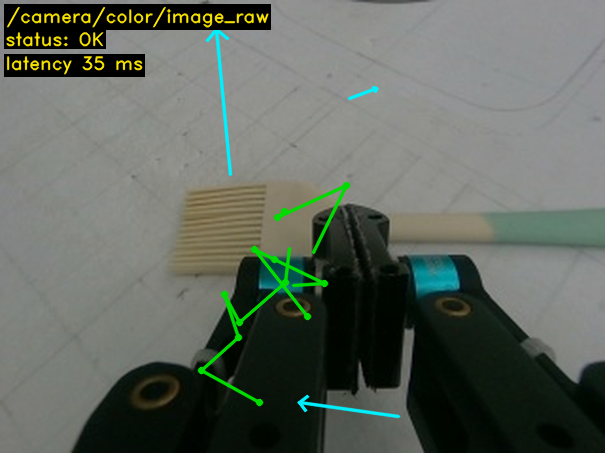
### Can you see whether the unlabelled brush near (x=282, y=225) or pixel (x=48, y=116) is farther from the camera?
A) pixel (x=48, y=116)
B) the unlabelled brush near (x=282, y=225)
A) pixel (x=48, y=116)

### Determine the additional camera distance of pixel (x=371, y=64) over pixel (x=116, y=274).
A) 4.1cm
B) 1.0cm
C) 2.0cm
A) 4.1cm

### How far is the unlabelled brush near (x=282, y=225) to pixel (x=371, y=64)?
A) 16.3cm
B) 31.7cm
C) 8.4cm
C) 8.4cm

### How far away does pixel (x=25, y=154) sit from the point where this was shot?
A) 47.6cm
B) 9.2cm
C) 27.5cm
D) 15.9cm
D) 15.9cm

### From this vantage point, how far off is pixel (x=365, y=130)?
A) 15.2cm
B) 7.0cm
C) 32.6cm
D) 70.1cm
A) 15.2cm

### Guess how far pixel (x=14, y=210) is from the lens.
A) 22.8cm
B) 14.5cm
B) 14.5cm

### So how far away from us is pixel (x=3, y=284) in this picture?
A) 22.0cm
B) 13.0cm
B) 13.0cm

